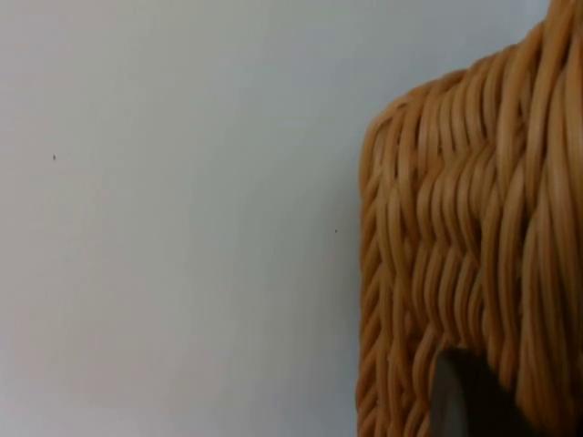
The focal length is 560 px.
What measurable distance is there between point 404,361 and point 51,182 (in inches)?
4.80

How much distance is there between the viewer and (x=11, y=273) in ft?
0.587

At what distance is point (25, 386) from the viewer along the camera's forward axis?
18.4 centimetres

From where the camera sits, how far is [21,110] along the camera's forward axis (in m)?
0.176

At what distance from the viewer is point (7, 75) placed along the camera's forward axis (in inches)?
6.75

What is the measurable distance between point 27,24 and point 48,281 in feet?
0.264

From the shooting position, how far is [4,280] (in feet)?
0.584

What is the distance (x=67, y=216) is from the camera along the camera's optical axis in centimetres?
18.4

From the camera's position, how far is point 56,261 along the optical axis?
183 millimetres

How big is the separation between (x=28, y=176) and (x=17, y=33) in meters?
0.043

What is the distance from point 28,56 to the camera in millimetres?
173

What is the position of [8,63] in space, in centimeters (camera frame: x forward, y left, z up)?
(17.1, 8.7, 5.0)

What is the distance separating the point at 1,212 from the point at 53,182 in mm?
18

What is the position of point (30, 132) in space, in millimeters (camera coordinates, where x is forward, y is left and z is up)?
(175, 82, 30)

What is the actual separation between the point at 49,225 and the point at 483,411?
14.3 cm

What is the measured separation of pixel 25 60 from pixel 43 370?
0.099m

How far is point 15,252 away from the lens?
0.179 meters

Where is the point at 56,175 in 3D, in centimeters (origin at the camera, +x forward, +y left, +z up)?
(18.0, 7.7, 1.7)
